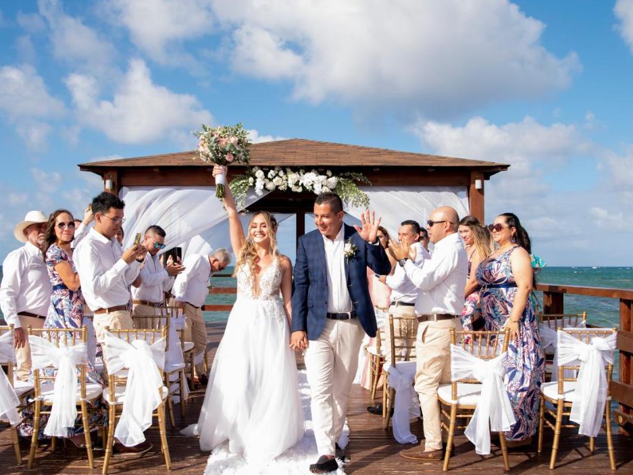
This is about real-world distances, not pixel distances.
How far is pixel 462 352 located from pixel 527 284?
694 millimetres

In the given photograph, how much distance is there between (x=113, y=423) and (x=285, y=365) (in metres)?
1.19

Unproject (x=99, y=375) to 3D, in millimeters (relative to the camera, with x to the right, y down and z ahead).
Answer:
(-1605, 1020, 4177)

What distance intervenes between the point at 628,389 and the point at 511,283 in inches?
53.5

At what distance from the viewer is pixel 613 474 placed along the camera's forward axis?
3.60 metres

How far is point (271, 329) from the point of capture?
395 centimetres

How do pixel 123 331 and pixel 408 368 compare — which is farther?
pixel 408 368

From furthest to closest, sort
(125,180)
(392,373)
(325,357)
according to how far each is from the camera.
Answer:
(125,180), (392,373), (325,357)

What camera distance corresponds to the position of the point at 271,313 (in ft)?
13.0

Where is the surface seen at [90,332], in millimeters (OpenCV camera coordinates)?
(-1701, 719, 4264)

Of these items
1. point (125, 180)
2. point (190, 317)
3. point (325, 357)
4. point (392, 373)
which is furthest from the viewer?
point (125, 180)

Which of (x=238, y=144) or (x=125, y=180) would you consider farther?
(x=125, y=180)

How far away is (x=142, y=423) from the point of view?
12.1ft

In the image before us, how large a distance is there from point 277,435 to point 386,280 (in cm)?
153

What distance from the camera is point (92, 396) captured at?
3.82 metres

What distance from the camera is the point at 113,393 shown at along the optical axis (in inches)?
147

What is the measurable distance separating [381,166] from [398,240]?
1.21 m

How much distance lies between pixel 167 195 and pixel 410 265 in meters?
5.11

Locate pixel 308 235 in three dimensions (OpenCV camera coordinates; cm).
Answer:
(-5, -1, 379)

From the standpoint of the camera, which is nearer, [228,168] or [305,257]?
[305,257]

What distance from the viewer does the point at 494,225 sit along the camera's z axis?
13.9ft

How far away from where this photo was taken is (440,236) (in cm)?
395

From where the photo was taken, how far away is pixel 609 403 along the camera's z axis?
3.85 m
